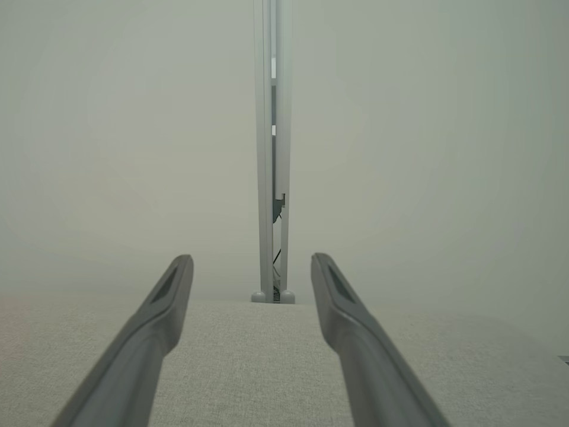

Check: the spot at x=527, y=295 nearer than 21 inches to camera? no
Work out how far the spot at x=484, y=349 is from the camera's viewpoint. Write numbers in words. fifteen inches
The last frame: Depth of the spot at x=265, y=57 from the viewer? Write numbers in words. twenty-five inches
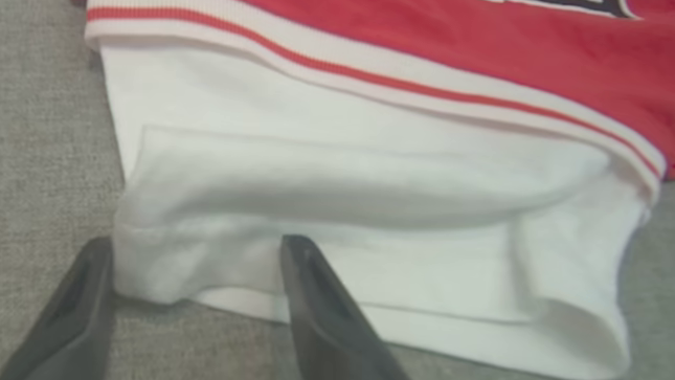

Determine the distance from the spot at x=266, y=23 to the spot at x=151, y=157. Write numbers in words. three inches
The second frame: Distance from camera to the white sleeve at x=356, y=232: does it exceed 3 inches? yes
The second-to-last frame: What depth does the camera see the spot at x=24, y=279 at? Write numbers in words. twenty-nine inches
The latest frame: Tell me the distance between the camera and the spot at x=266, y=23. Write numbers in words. six inches
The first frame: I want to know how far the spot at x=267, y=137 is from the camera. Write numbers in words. twenty-six inches
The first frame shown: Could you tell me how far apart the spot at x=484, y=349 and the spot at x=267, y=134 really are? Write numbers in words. twenty-one inches
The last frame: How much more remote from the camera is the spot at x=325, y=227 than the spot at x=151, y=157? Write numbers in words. one inch
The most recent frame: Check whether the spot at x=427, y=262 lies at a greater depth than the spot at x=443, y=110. no
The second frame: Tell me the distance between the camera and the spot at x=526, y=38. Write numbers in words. seven inches
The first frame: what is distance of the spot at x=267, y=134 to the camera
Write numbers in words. twenty-six inches
